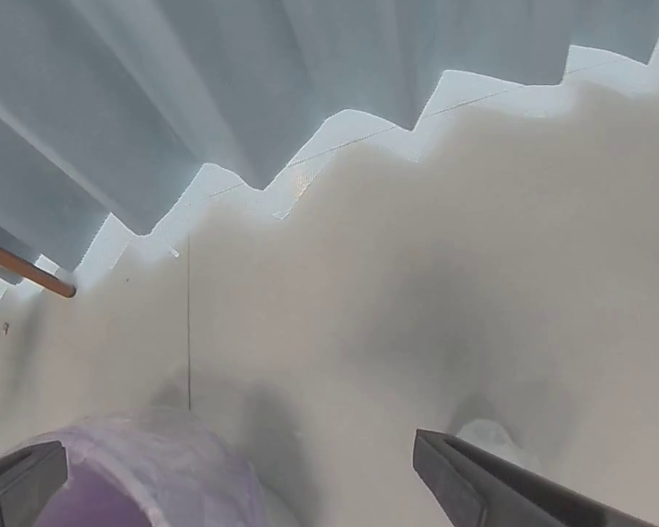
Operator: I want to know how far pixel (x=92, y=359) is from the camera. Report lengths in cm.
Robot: 50.7 cm
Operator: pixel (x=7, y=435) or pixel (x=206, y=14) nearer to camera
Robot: Pixel (x=206, y=14)
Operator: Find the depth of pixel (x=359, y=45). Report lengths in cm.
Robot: 42.3 cm
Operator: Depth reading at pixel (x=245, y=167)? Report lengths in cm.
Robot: 48.4 cm
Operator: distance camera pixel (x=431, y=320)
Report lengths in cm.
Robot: 41.7 cm
